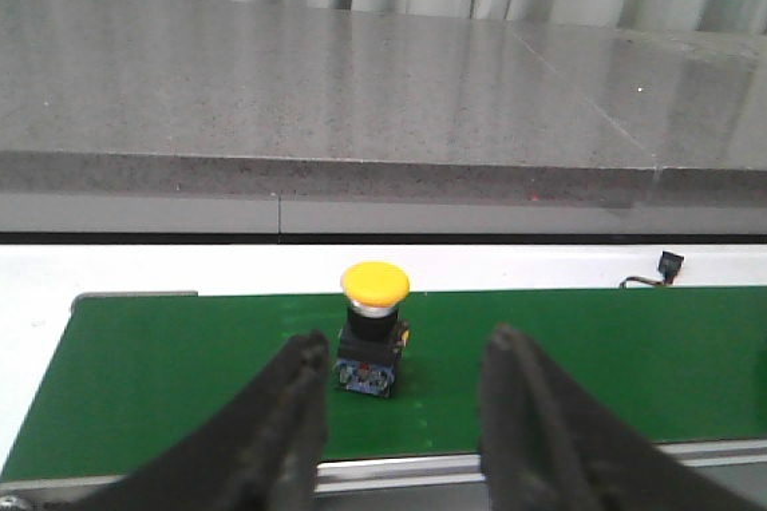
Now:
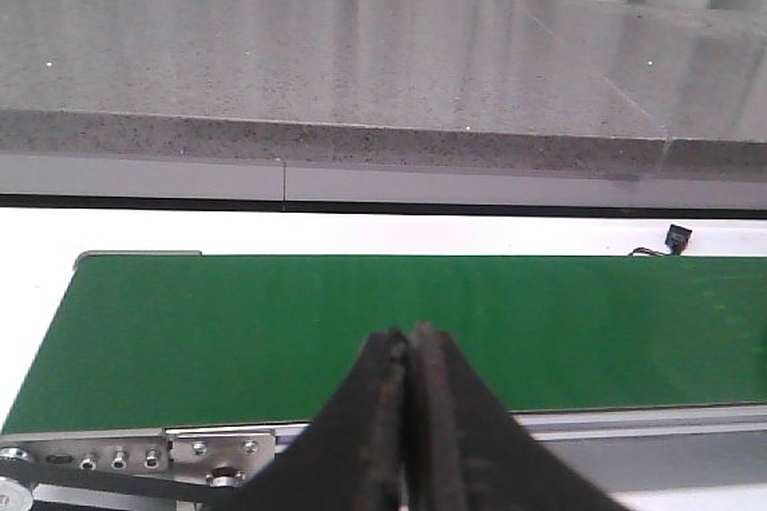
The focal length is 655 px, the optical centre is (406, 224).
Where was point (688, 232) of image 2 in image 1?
[680, 258]
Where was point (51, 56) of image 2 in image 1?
[48, 95]
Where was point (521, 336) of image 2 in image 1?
hidden
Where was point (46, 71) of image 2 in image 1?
[43, 110]
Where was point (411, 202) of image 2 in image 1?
[406, 233]
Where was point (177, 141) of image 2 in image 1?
[173, 177]
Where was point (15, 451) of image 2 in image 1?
[13, 499]
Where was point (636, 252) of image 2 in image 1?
[629, 280]
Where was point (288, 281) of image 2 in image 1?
[283, 320]
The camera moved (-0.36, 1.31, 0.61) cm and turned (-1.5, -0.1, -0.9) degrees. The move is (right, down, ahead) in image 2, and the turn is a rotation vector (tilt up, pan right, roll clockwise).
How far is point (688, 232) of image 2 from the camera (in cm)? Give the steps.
In image 1: (680, 258)
Lens distortion: small
Corrected for the turn = (680, 258) rotated by (1.5, 0.1, 0.9) degrees = (681, 245)
Parallax in y = 245 − 232 = 13 px
Pixels from centre = 245 − 224 = 21 px
Depth = (focal length × move down − pixels from centre × move ahead) ÷ parallax = (655 × 1.31 − 21 × 0.61) ÷ 13 = (858.05 − 12.81) ÷ 13 = 845.24 ÷ 13 = 65.0 cm
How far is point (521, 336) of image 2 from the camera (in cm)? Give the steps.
In image 1: hidden, so can't triangulate
Depth ≈ 40.8 cm
